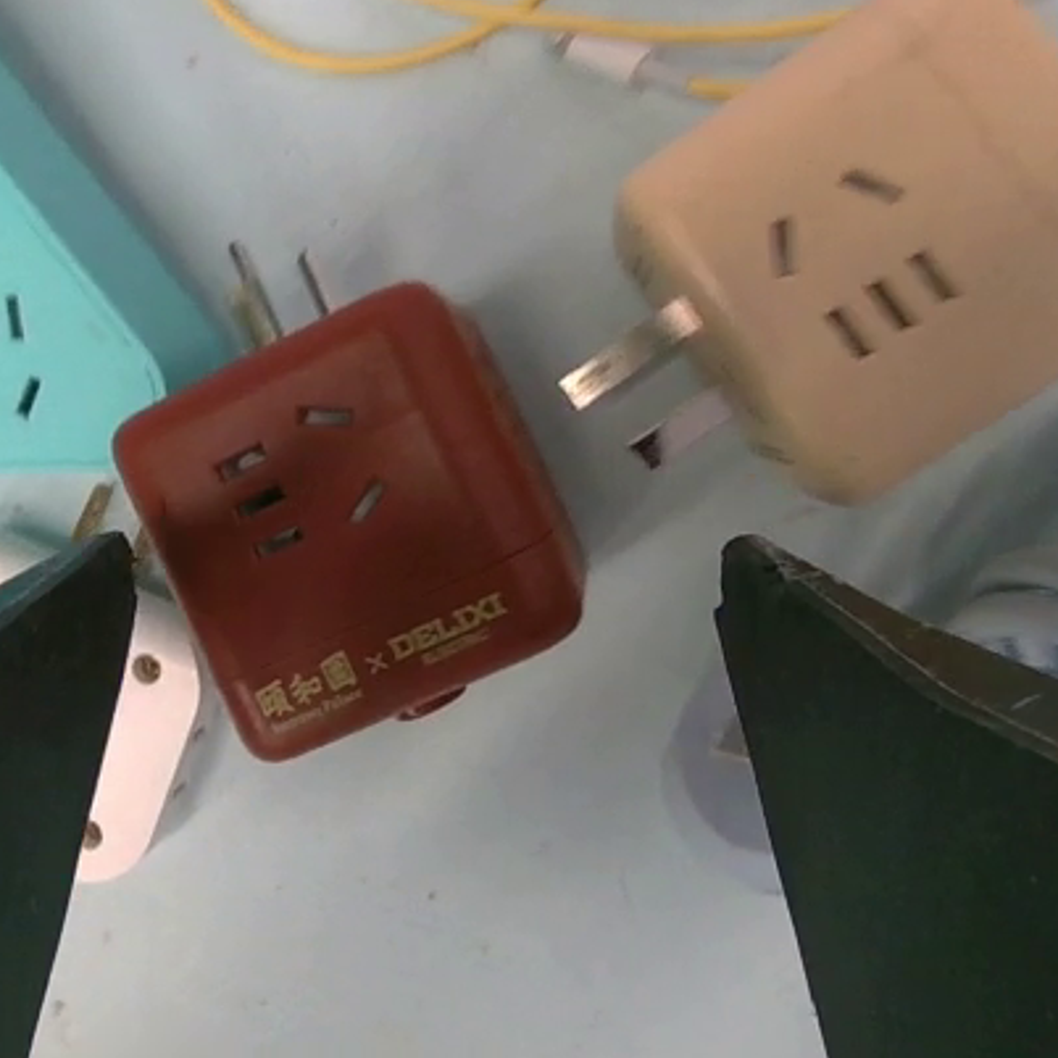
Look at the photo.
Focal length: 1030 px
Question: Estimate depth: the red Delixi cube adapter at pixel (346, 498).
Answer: Approximately 14.7 cm.

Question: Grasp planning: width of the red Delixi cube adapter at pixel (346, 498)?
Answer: Approximately 5.7 cm.

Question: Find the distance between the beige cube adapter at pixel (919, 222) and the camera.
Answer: Approximately 13.3 cm.

